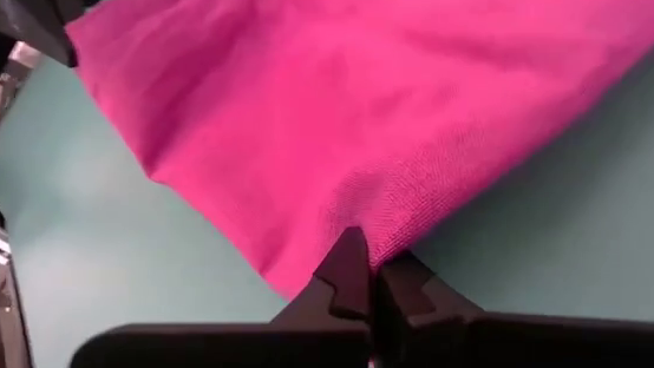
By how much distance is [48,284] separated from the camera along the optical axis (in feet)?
0.886

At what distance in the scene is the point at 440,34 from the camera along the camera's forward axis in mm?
140

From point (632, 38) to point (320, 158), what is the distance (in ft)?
0.338

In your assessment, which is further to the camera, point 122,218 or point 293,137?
point 122,218

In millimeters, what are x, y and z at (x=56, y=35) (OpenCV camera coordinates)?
(-125, -68, 173)

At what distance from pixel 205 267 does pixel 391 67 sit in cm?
13.0

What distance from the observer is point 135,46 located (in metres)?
0.181

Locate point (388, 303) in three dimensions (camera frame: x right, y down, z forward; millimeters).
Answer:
(11, 22, 71)

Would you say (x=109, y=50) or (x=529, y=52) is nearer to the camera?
(x=529, y=52)

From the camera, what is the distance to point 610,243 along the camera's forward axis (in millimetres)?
104

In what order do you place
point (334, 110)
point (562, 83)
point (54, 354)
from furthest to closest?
1. point (54, 354)
2. point (334, 110)
3. point (562, 83)

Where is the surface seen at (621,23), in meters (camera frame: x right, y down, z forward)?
(0.083, -0.046, 0.108)

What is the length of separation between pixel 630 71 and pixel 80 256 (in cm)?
31.1

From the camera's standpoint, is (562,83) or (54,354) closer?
(562,83)

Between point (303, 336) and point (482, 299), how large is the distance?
9.8 centimetres

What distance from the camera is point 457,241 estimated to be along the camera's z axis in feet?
0.420

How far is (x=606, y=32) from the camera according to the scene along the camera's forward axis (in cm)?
10.9

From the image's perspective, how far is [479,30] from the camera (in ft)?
0.430

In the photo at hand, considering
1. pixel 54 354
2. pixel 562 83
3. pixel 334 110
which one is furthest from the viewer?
pixel 54 354

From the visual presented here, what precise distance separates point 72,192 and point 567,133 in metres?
0.332

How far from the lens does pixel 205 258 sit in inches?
7.68

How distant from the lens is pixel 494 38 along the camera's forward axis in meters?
0.127

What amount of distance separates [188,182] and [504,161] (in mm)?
130
